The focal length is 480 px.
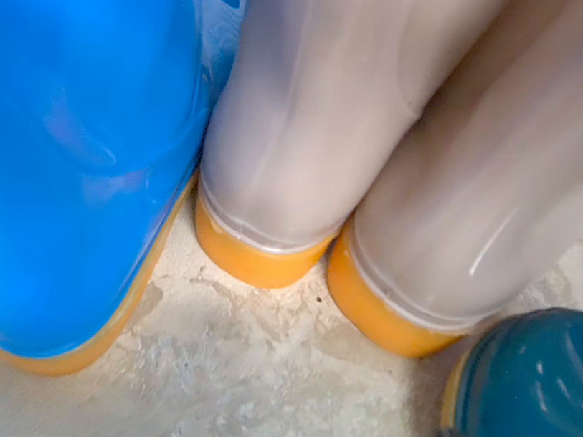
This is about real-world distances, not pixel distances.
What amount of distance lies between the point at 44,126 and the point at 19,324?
0.068 metres

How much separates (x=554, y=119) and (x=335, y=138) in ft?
0.165

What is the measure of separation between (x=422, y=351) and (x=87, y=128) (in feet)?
0.504

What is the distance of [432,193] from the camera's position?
0.153 metres

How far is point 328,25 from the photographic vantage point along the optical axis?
0.364 ft

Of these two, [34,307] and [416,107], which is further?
[416,107]

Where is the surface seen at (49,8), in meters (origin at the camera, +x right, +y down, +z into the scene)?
(-0.037, -0.030, 0.066)

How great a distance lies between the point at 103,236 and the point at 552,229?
12.8cm

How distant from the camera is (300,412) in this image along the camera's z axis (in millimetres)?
180

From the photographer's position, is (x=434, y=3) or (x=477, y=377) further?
(x=477, y=377)

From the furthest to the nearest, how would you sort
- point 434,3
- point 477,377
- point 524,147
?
point 477,377
point 524,147
point 434,3

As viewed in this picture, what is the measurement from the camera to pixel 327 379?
19.0 centimetres

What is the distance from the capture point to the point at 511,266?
0.526 ft

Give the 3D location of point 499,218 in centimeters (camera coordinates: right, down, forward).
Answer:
(5.5, -0.1, 14.8)

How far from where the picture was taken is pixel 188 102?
0.132 metres

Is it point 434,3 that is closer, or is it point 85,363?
point 434,3

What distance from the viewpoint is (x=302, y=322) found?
0.200 meters

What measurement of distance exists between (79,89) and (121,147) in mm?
24

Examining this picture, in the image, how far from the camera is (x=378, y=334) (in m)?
0.196

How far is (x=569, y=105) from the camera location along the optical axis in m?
0.117

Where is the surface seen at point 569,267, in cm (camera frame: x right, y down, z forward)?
(12.4, 2.0, 25.5)

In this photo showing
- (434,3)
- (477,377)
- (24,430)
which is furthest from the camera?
(477,377)

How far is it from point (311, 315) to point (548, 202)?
0.093 m
